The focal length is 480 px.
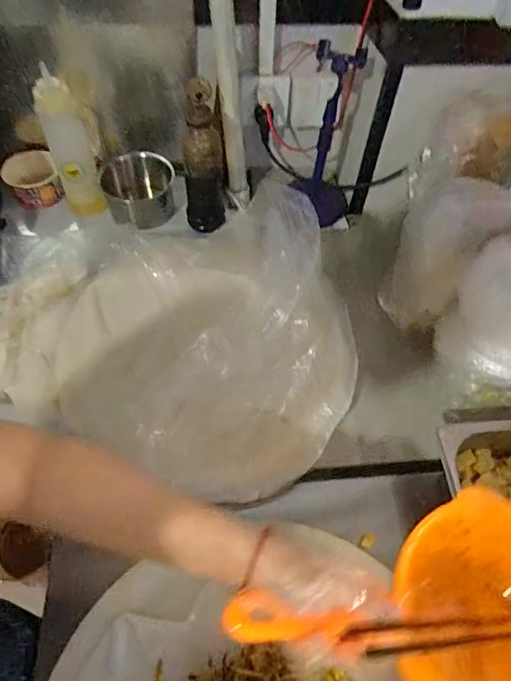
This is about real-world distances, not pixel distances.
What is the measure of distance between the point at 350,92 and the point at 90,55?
18.10 inches

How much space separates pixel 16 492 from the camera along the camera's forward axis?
359mm

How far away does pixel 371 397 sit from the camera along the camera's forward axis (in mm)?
726

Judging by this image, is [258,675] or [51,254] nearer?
[258,675]

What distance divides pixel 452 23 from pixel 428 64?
59 millimetres

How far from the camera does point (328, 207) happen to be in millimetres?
910

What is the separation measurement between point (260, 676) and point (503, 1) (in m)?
0.88

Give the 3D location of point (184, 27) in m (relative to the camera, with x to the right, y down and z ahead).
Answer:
(-0.119, -0.523, 0.803)

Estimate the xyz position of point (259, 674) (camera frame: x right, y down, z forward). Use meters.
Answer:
(0.004, 0.353, 0.508)

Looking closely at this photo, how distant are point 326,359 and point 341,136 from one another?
485 mm

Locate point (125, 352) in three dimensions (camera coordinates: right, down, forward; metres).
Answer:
(-0.184, 0.017, 0.681)

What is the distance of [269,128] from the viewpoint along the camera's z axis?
2.818 feet

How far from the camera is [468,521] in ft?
1.48

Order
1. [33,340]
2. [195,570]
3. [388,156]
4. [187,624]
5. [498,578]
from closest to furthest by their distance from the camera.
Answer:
[195,570] < [498,578] < [187,624] < [33,340] < [388,156]

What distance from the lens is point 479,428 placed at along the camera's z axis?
0.61 metres

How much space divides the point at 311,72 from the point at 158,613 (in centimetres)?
83.8

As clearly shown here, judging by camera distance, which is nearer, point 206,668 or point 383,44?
point 206,668

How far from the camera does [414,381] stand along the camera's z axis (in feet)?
2.33

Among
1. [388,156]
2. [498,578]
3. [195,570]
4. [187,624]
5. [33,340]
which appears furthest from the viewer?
[388,156]

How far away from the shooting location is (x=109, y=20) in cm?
77.5

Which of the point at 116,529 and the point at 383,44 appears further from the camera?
the point at 383,44

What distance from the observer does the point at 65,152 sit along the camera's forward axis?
798 mm

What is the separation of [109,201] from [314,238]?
0.47 m
